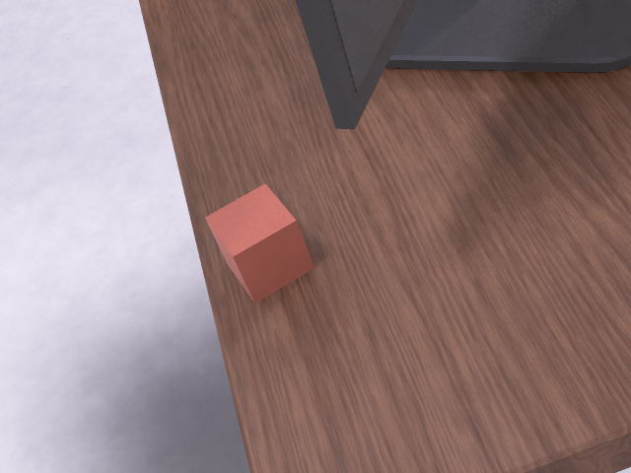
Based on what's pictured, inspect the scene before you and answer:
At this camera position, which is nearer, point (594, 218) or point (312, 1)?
point (312, 1)

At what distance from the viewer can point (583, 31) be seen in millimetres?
531

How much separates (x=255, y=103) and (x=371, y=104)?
0.245 ft

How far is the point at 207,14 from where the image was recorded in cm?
66.8

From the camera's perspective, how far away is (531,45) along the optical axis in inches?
21.00

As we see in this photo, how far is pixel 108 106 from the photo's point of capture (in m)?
2.225

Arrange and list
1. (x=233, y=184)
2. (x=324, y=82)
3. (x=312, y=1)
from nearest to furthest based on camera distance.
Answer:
(x=312, y=1) → (x=324, y=82) → (x=233, y=184)

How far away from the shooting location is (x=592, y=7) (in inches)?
21.40

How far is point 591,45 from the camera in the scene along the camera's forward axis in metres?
0.520

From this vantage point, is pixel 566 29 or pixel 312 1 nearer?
pixel 312 1

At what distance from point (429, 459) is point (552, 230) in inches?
5.20

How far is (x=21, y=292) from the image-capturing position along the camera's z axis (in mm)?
1855

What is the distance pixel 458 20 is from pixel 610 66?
100 millimetres

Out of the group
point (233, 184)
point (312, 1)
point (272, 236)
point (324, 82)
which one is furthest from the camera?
point (233, 184)

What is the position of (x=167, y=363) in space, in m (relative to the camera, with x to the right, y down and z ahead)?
(-0.255, 0.217, 1.632)

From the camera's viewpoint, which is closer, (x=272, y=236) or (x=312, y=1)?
(x=312, y=1)

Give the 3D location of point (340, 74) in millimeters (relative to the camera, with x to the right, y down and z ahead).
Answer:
(9, -59, 348)

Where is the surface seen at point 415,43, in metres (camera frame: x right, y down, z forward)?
(0.059, -0.114, 0.563)

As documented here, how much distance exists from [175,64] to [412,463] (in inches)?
13.79

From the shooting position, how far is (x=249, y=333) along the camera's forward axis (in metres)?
0.453

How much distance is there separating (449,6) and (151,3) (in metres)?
0.236

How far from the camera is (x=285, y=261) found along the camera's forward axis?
0.460m

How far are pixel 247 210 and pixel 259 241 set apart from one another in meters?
0.024
